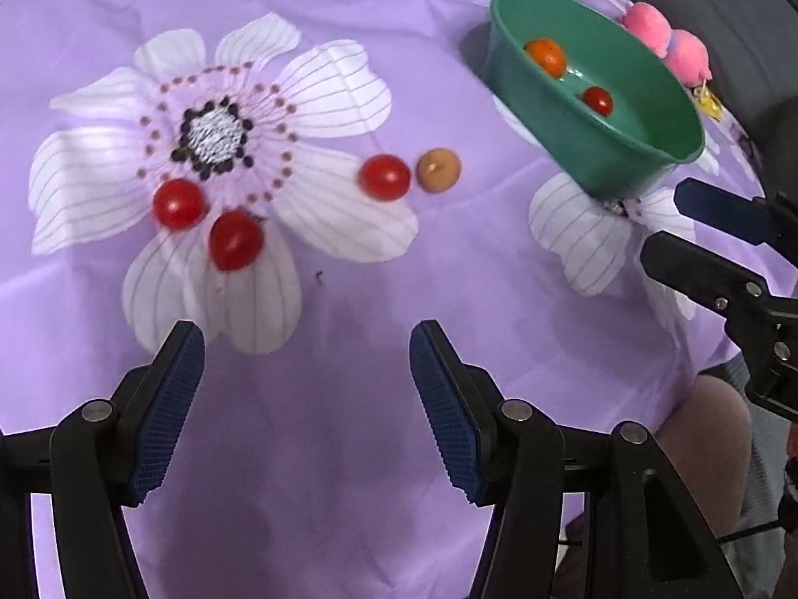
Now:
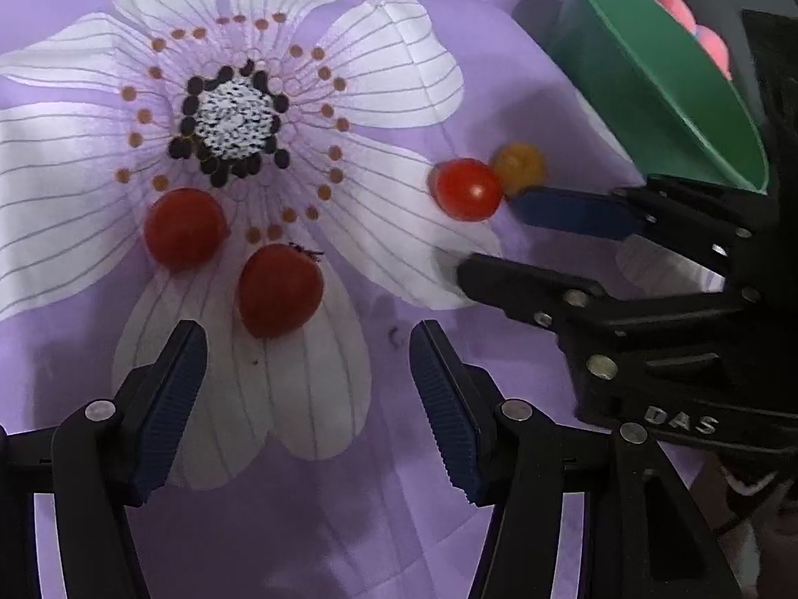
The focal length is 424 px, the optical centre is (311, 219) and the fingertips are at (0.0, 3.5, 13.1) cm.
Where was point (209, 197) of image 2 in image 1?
[197, 185]
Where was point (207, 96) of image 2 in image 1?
[197, 121]
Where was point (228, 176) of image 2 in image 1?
[210, 173]
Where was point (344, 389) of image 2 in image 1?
[280, 307]
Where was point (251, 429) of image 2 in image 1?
[210, 331]
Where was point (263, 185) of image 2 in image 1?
[235, 179]
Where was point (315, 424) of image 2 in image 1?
[257, 329]
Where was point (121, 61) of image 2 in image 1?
[139, 100]
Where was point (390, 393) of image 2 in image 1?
[315, 315]
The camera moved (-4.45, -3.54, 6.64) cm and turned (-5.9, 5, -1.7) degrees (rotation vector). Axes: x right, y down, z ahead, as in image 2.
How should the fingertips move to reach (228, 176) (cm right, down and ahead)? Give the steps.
Match in image 1: (210, 173)
Lens distortion: small
Corrected for the turn = (210, 173) rotated by (5.9, -5, 1.7) degrees = (170, 123)
Shift in x = 170 - 228 = -58 px
Pixels from centre = 170 - 311 = -141 px
Depth = (focal length * move right - pixels from centre * move ahead) / shift = (424 * (-4.45) - (-141) * 6.64) / (-58) = (-1886.8 - (-936.24)) / (-58) = -950.56 / (-58) = 16.4 cm
Right of the camera = (x - centre x) * depth / focal length = (228 - 311) * 16.4 / 424 = -3.2 cm
Down from the camera = (y - centre y) * depth / focal length = (176 - 219) * 16.4 / 424 = -1.7 cm
Offset = (right, down, depth) - fingertips = (-3.2, -1.7, 16.4) - (0.0, 3.5, 13.1) = (-3.2, -5.2, 3.3) cm
Between the fingers? no
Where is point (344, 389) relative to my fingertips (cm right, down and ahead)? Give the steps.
Match in image 1: (280, 307)
Lens distortion: small
Corrected for the turn = (280, 307) rotated by (5.9, -5, 1.7) degrees = (241, 261)
Shift in y = 261 - 389 = -128 px
Pixels from centre = 261 - 219 = 42 px
Depth = (focal length * move down - pixels from centre * move ahead) / shift = (424 * (-3.54) - 42 * 6.64) / (-128) = (-1500.96 - 278.88) / (-128) = -1779.84 / (-128) = 13.9 cm
Right of the camera: about 1.2 cm
Down from the camera: about 5.9 cm
Offset = (right, down, depth) - fingertips = (1.2, 5.9, 13.9) - (0.0, 3.5, 13.1) = (1.2, 2.4, 0.8) cm
Between the fingers? no
